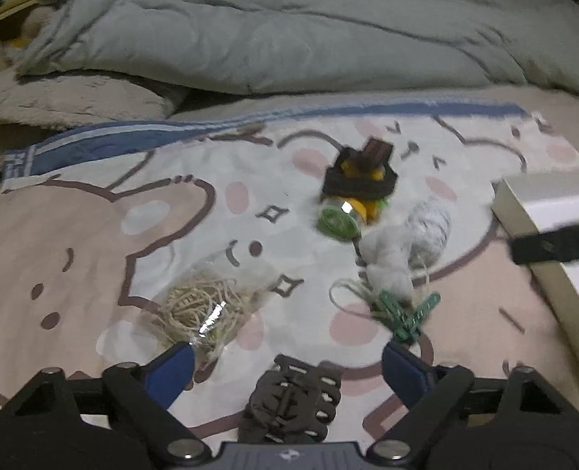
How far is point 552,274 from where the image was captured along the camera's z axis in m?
0.286

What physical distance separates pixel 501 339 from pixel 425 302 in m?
0.091

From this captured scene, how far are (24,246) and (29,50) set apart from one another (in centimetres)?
32.0

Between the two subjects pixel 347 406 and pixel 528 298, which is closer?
pixel 347 406

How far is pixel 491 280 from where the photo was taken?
0.320 m

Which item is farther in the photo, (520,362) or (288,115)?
(288,115)

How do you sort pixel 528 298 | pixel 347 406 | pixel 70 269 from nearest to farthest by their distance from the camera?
pixel 347 406
pixel 528 298
pixel 70 269

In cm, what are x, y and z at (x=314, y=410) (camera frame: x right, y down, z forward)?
(1.6, 11.5, 20.8)

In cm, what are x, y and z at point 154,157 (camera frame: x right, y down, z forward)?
(-18.7, -11.1, 45.7)

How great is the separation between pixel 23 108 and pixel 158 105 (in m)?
0.239

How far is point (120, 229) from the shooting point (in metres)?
0.380

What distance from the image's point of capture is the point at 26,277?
12.55 inches

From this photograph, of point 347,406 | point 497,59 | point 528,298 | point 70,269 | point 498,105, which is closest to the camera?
point 347,406

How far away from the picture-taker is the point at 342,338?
0.935 feet

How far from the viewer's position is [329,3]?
62.5 cm

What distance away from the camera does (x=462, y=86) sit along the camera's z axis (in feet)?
2.160

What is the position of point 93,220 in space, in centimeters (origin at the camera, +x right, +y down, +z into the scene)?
(-24.4, -2.2, 38.7)

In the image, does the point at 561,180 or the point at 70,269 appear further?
the point at 561,180

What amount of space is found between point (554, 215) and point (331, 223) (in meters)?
0.322

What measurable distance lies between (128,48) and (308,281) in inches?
18.52

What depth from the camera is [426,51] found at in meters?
0.621

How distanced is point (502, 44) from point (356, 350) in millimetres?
811

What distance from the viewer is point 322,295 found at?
31.8 cm
